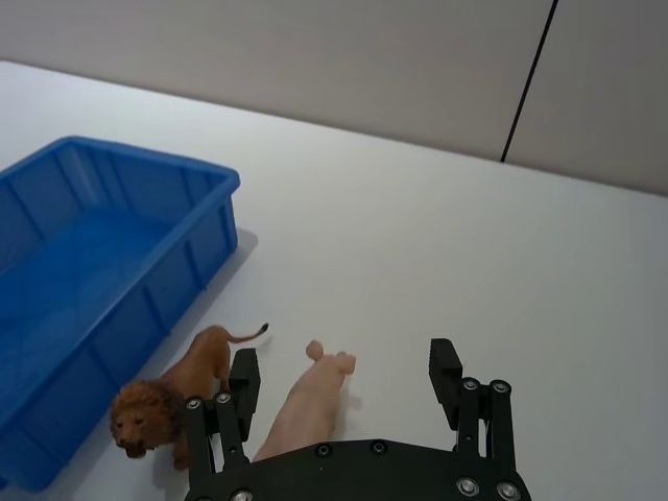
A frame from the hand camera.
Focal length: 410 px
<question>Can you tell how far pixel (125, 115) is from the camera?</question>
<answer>0.550 m</answer>
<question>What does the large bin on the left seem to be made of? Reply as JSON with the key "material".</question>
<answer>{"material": "plastic"}</answer>
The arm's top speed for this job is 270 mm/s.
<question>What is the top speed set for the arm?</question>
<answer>270 mm/s</answer>
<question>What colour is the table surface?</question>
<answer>White</answer>
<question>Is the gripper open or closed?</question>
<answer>The gripper is open.</answer>
